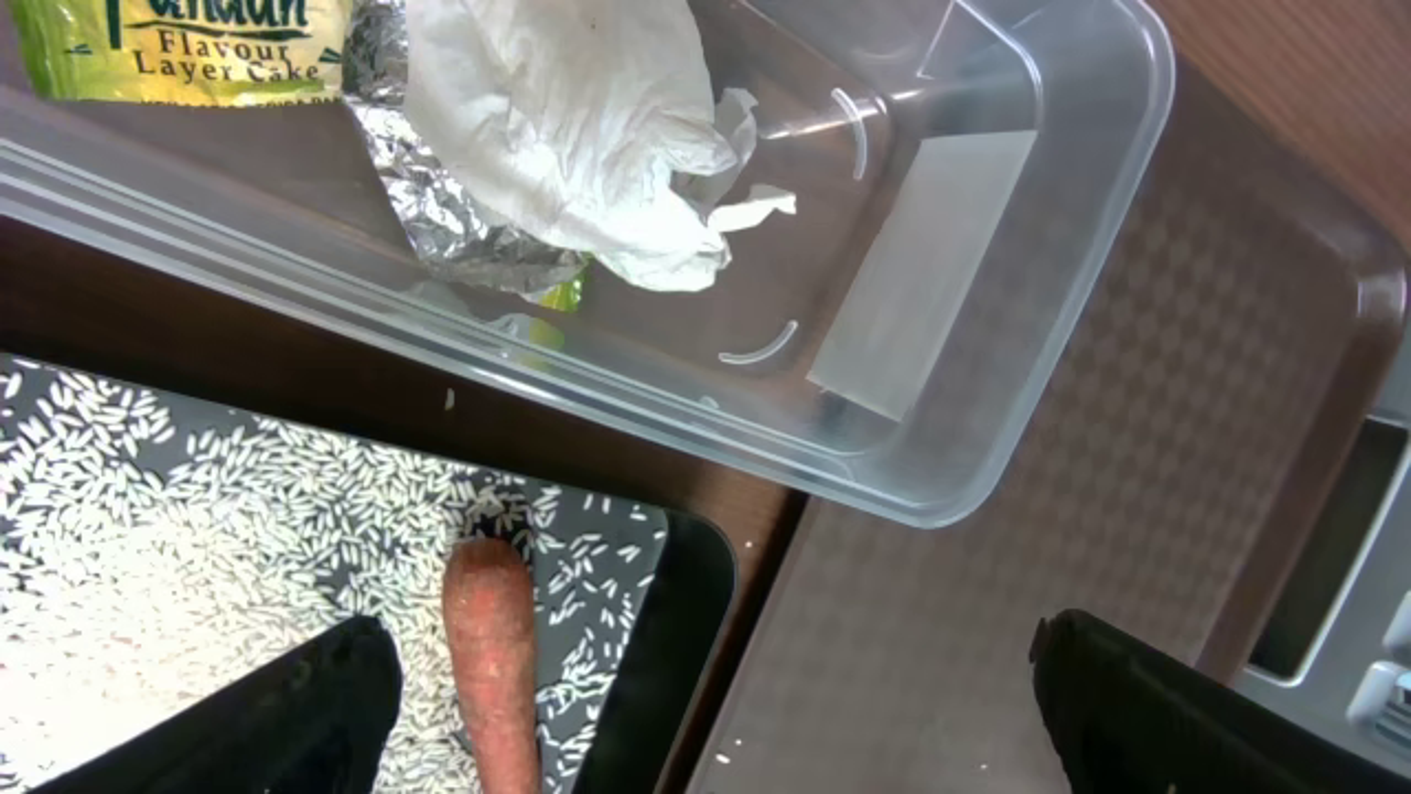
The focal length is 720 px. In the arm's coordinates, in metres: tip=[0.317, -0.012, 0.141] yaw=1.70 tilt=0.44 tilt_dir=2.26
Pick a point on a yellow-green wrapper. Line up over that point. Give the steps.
Yellow-green wrapper: pixel (208, 54)
Where the gripper would land: (535, 401)
Gap right in the image ≈ -0.076 m
Gap up in the image ≈ 0.095 m
Image right, in the arm's axes = (cos(yaw), sin(yaw)) = (cos(1.70), sin(1.70)) = (-0.129, 0.992)
Image up, in the arm's axes = (-sin(yaw), cos(yaw)) = (-0.992, -0.129)
Move = gap right × image right + gap up × image up = -0.076 × (-0.129, 0.992) + 0.095 × (-0.992, -0.129) = (-0.084, -0.088) m
Goal = tip + move = (0.317, -0.012) + (-0.084, -0.088) = (0.233, -0.100) m
Length of the move = √((-0.084)² + (-0.088)²) = 0.122 m
Lined up to begin with (within 0.02 m)? 0.122 ≥ 0.02, so no
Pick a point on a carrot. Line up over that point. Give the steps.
Carrot: pixel (488, 587)
Where the gripper would land: (535, 401)
Gap right in the image ≈ -0.019 m
Gap up in the image ≈ -0.049 m
Image right, in the arm's axes = (cos(yaw), sin(yaw)) = (cos(1.70), sin(1.70)) = (-0.129, 0.992)
Image up, in the arm's axes = (-sin(yaw), cos(yaw)) = (-0.992, -0.129)
Move = gap right × image right + gap up × image up = -0.019 × (-0.129, 0.992) + (-0.049) × (-0.992, -0.129) = (0.051, -0.013) m
Goal = tip + move = (0.317, -0.012) + (0.051, -0.013) = (0.368, -0.025) m
Length of the move = √(0.051² + (-0.013)²) = 0.053 m
Lined up to begin with (within 0.02 m)? 0.053 ≥ 0.02, so no
